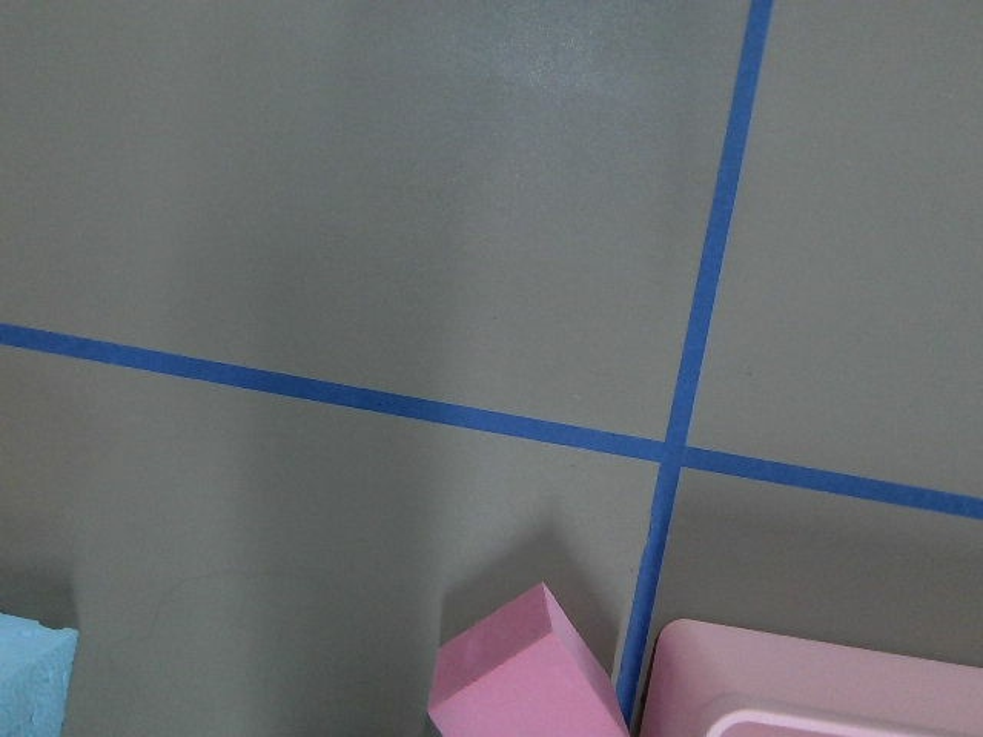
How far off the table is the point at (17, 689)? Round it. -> 4 centimeters
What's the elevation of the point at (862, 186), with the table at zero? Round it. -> 0 centimeters
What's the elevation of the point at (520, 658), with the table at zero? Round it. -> 6 centimeters
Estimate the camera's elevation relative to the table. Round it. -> 33 centimeters
